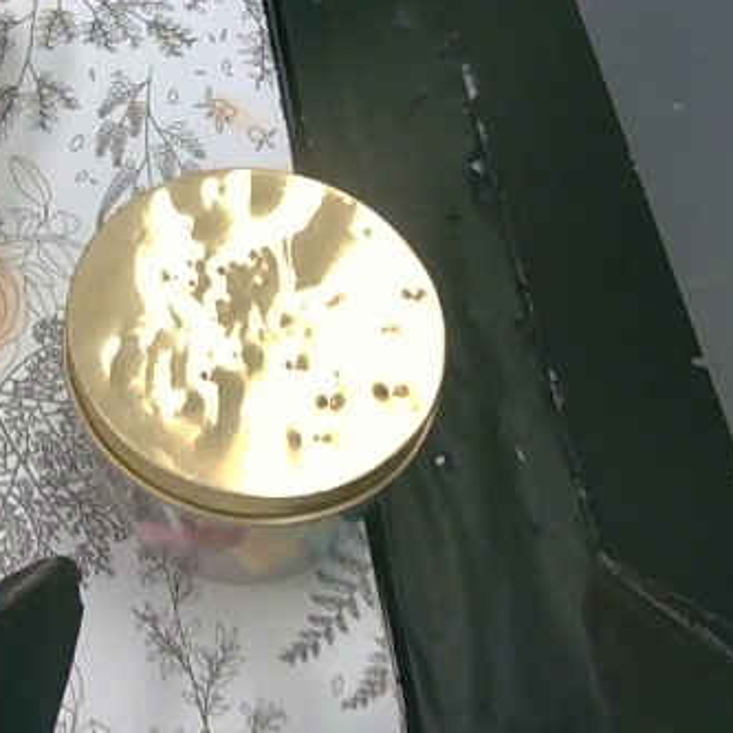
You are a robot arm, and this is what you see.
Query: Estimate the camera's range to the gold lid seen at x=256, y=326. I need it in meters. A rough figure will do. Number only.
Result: 0.18
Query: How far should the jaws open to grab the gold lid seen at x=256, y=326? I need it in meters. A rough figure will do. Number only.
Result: 0.08
